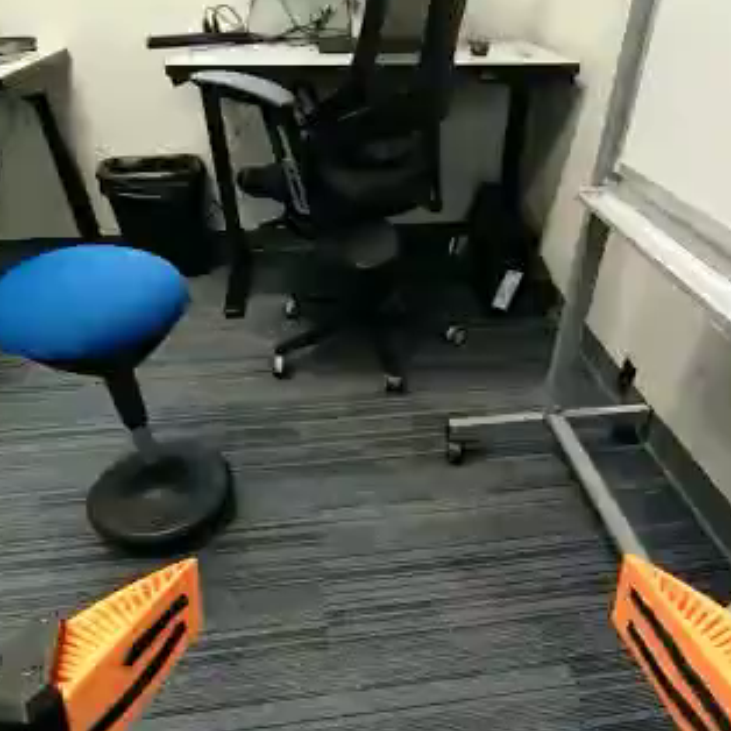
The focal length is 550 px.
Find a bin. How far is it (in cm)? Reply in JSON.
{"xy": [159, 215], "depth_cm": 207.7}
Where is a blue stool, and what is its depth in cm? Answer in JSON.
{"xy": [84, 306], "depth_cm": 87.3}
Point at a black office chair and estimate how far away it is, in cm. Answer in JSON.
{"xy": [387, 87], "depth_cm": 127.0}
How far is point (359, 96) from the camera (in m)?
1.236
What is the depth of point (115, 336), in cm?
87.2
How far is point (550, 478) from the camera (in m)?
1.425
